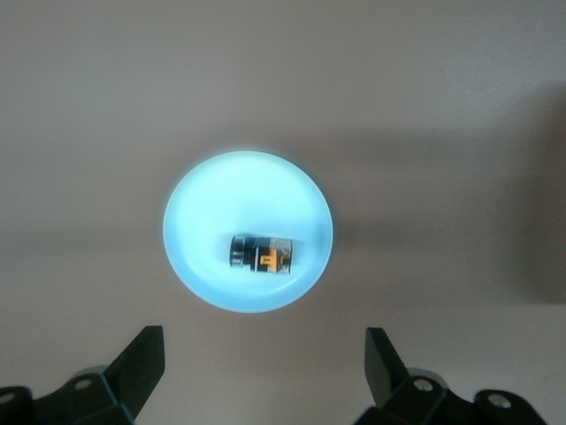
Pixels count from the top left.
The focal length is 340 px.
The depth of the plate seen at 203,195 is 0.376 metres.
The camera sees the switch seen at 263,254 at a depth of 0.362 metres.
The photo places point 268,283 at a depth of 0.405 metres.
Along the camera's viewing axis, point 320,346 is 0.435 metres out.
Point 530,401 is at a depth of 0.461 metres.
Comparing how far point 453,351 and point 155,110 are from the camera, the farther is point 453,351.
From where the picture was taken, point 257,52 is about 0.342 metres away.
